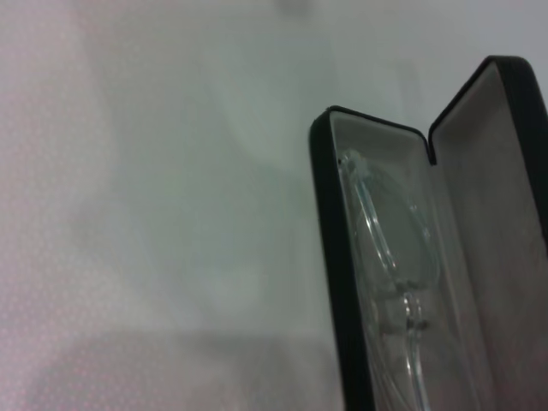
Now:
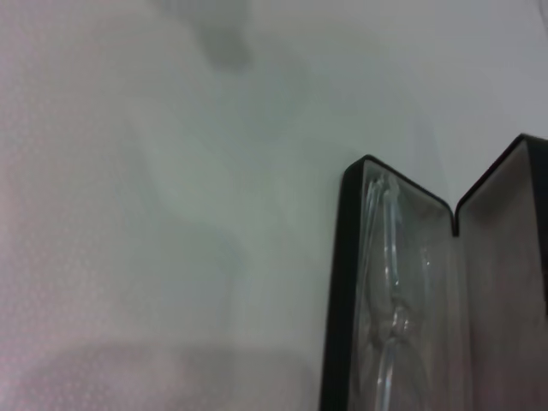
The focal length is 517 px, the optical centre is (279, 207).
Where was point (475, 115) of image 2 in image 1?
hidden
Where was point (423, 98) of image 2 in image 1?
[456, 63]
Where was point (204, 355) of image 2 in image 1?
[250, 275]
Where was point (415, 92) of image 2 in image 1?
[449, 56]
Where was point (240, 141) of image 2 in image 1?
[283, 89]
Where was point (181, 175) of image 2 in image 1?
[230, 115]
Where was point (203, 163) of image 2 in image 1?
[249, 107]
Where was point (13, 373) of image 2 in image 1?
[88, 271]
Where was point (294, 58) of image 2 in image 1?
[334, 16]
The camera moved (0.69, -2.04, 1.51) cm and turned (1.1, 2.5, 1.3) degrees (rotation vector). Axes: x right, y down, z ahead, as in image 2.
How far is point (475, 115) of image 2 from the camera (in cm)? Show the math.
Same point in image 1: hidden, so can't triangulate
Estimated depth ≈ 36.1 cm
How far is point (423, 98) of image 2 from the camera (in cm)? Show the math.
Same point in image 1: (456, 63)
Lens distortion: small
Without the rotation = (456, 63) rotated by (-1.1, -2.5, -1.3) degrees = (427, 72)
Shift in y = 72 - 98 = -26 px
Pixels from centre = 72 - 207 = -135 px
Depth = (focal length · move down - pixels from centre · move ahead) / shift = (517 · (-2.04) - (-135) · 1.51) / (-26) = (-1054.68 - (-203.85)) / (-26) = -850.83 / (-26) = 32.7 cm
